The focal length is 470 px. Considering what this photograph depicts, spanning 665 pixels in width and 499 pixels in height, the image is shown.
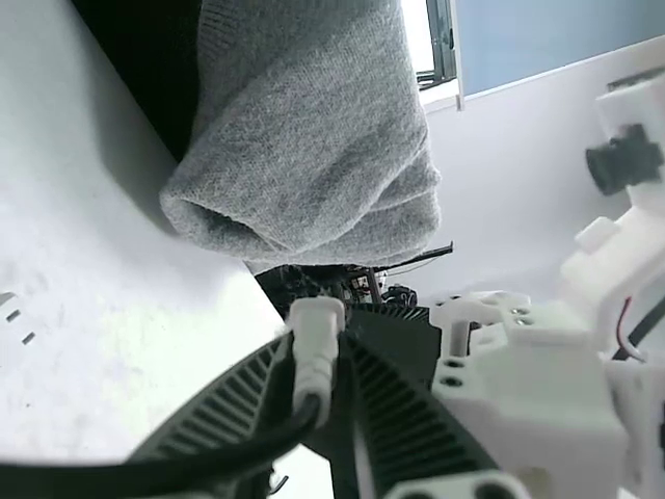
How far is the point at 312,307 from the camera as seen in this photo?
0.421 feet

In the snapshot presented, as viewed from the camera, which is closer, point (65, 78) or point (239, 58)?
point (65, 78)

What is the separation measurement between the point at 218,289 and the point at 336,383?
0.385 meters

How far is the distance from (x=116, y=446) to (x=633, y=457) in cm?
26.2

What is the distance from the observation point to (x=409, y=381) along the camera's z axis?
0.347 feet

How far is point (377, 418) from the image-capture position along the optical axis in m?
0.096

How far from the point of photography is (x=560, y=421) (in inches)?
4.19

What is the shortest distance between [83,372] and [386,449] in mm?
232

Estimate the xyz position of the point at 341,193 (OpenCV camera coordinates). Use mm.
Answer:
(7, -47, 391)

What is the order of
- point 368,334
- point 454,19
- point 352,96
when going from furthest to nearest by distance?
point 454,19 → point 352,96 → point 368,334

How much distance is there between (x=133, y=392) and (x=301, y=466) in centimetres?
33.8

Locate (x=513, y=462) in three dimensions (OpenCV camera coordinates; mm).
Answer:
(43, 50, 112)

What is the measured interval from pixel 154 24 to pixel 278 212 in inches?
7.88

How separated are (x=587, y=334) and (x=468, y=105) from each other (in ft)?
8.518

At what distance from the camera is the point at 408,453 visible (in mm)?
87

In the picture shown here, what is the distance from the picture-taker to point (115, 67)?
1.350 ft

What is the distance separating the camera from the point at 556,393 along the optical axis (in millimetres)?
113

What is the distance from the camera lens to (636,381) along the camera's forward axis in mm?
113

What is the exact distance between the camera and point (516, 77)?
7.852 ft

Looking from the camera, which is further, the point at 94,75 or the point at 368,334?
the point at 94,75

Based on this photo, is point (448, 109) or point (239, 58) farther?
point (448, 109)

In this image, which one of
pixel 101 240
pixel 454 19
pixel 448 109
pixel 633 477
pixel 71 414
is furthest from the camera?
pixel 448 109

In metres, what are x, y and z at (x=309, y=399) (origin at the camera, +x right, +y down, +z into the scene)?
(-0.005, 0.034, 0.109)
